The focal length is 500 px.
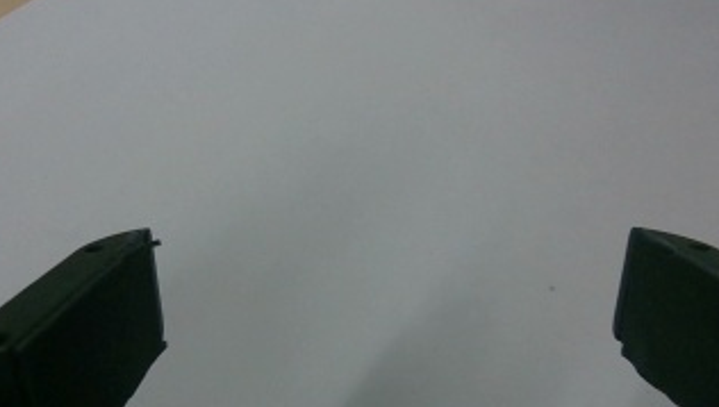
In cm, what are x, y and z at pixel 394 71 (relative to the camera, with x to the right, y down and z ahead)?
(1.7, -6.6, 24.7)

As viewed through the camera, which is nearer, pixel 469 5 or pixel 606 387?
pixel 606 387

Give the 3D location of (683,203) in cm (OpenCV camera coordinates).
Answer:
(12.2, 0.0, 18.8)

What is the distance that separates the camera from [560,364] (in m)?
0.157

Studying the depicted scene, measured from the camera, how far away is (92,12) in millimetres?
300

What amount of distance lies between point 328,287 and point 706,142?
165 mm

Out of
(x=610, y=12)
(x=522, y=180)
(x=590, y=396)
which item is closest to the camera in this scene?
(x=590, y=396)

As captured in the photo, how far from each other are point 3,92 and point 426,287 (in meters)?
0.247

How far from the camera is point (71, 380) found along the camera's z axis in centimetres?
6.6

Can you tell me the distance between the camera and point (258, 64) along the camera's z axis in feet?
0.849

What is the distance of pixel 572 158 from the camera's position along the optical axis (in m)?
0.206

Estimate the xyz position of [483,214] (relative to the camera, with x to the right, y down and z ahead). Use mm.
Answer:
(48, 4, 193)

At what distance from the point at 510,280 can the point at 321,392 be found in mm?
76

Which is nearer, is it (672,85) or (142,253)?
(142,253)

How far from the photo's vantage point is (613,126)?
21.4cm

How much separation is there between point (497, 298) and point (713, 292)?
10.1 cm

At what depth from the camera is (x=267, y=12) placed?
286 mm

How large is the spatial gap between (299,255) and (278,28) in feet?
0.490

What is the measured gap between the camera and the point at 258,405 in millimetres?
156

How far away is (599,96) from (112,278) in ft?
0.715

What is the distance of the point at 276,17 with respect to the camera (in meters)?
0.283

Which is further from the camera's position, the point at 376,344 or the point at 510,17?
the point at 510,17

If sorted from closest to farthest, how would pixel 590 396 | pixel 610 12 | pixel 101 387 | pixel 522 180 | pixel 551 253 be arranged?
pixel 101 387
pixel 590 396
pixel 551 253
pixel 522 180
pixel 610 12
